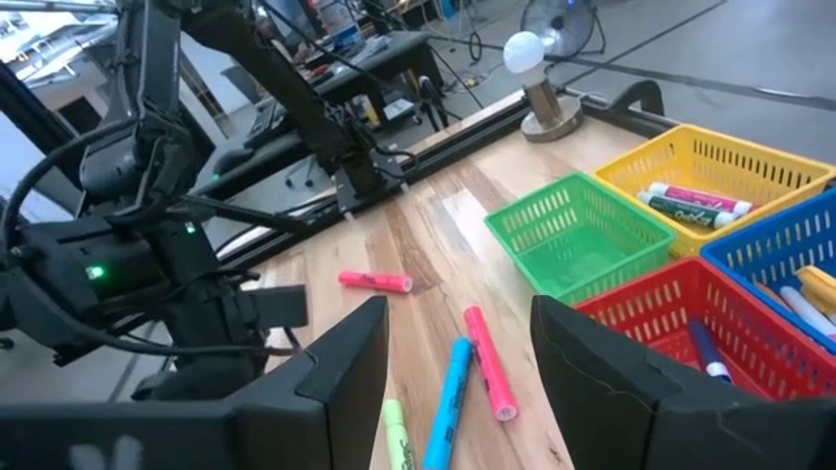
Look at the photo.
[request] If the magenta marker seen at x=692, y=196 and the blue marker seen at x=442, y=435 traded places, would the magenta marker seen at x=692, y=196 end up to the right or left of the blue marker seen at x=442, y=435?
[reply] Left
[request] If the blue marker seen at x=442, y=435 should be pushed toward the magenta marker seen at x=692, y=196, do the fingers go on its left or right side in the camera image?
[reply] Left
